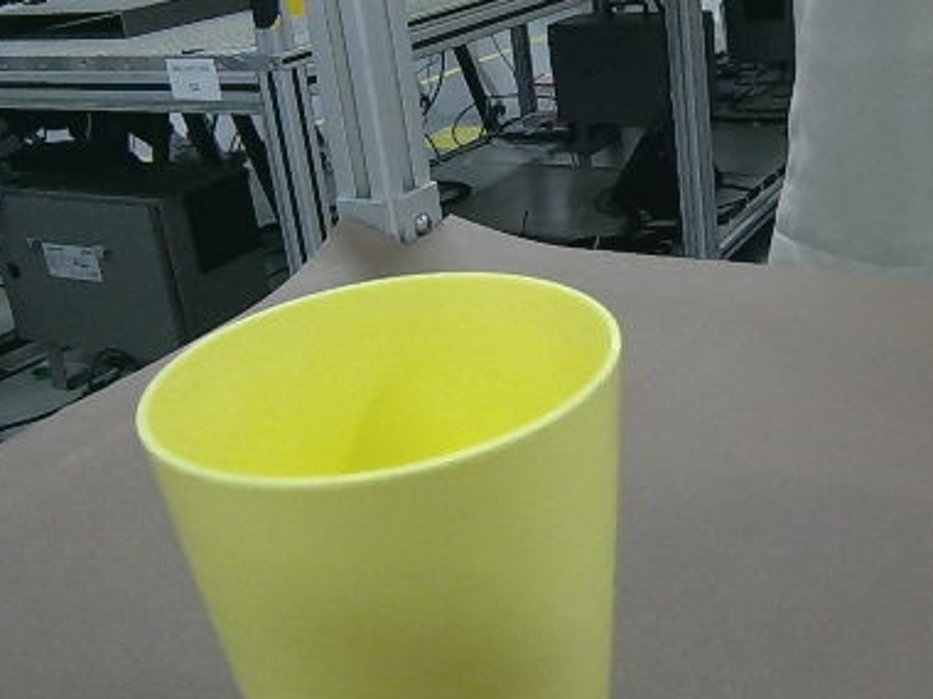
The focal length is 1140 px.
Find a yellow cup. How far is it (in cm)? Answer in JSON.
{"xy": [406, 580], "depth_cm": 16.2}
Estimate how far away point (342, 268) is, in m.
0.476
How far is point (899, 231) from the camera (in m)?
1.036
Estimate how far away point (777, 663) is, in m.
0.245
